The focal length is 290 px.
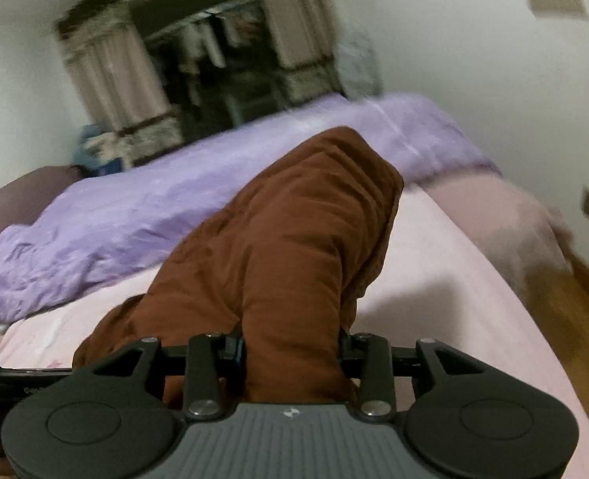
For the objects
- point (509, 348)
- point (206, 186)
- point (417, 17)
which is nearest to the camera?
point (509, 348)

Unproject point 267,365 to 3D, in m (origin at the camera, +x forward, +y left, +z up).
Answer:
(0.096, 0.009, -0.043)

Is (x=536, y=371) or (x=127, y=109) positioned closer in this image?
(x=536, y=371)

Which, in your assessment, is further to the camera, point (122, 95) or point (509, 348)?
point (122, 95)

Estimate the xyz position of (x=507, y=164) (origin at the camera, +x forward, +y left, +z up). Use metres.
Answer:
(0.990, -0.901, 0.334)

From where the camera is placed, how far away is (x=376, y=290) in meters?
0.37

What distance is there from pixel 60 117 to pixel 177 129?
127.7 centimetres

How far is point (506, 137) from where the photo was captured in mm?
937

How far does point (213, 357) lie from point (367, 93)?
7.961 feet

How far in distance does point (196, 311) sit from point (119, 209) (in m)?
0.91

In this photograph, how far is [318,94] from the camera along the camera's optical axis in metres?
2.27

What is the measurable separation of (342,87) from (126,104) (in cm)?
184.0

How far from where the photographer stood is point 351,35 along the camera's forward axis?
1.92 metres

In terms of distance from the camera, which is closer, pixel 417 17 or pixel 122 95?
pixel 417 17

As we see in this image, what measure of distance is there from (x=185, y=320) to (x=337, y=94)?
223.5 centimetres

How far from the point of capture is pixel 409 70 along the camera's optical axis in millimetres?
1531

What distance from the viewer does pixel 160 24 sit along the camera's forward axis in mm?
2209

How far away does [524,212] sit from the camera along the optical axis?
1.333 feet

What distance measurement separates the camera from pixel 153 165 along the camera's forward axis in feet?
5.61

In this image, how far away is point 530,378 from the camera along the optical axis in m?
0.20

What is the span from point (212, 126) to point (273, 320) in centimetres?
354.5

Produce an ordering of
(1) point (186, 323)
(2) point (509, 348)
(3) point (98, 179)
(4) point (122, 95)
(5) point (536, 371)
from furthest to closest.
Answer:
1. (4) point (122, 95)
2. (3) point (98, 179)
3. (2) point (509, 348)
4. (5) point (536, 371)
5. (1) point (186, 323)

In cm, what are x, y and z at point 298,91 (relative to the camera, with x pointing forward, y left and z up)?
(224.5, -3.2, 123.6)
